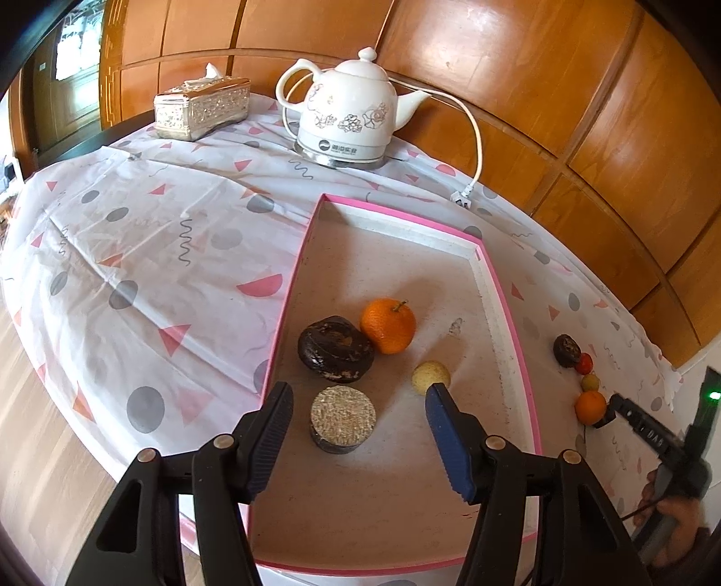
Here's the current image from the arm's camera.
3 inches wide hole, the dark brown fruit at (334, 349) pass or not
Yes
Measured side to side, is the orange at (386, 320) larger than 3 inches?
No
Let me know the depth of the white teapot at (351, 111). (in inches) No need to be exact. Leave out the unit.
12
Which sits in front relative to the camera, the pink-rimmed tray at (376, 509) or the orange at (386, 320)?
pink-rimmed tray
